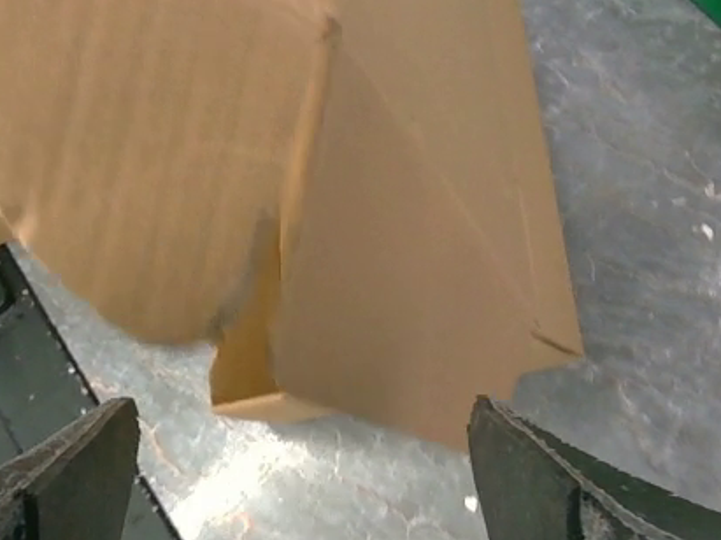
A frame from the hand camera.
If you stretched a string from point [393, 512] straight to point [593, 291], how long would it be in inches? The distance is about 6.7 in.
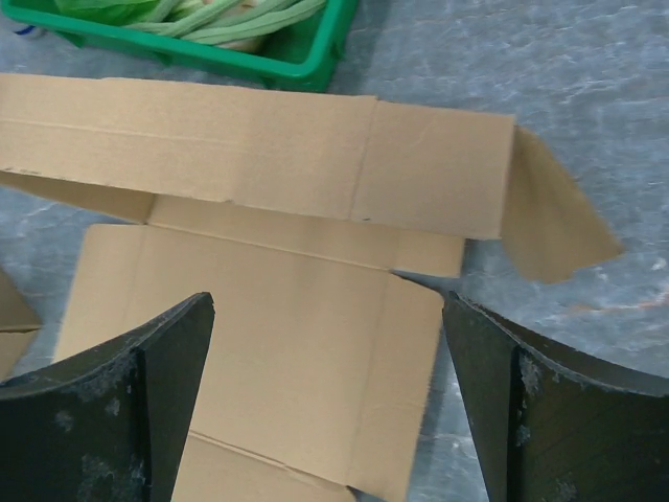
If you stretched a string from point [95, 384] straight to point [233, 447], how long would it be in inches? The distance is about 12.9 in.
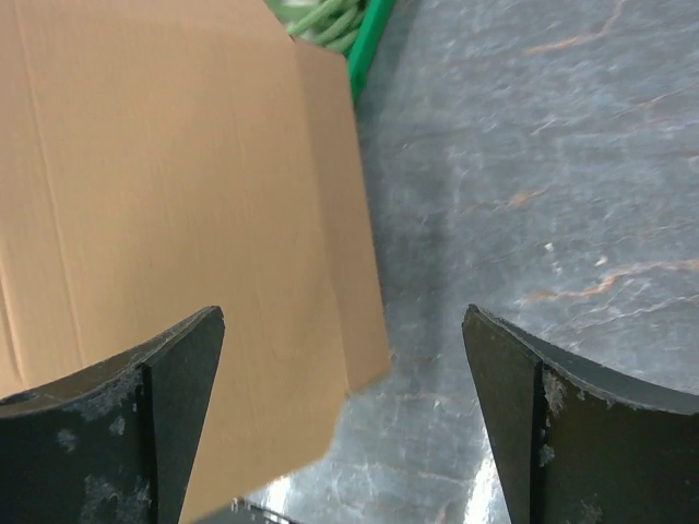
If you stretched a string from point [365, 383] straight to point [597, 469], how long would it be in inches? The distance is about 10.6 in.
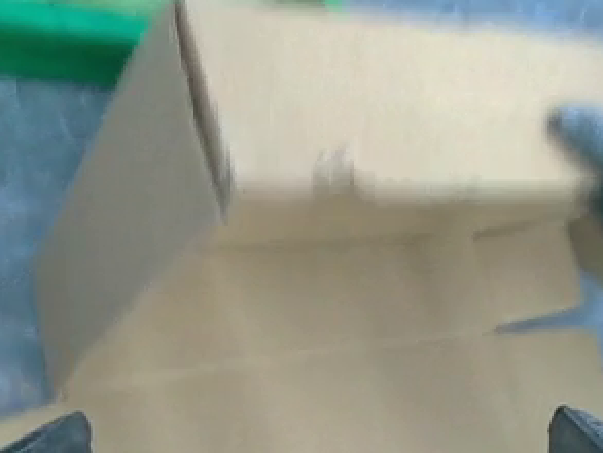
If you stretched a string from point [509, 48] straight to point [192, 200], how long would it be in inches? The distance is about 5.1 in.
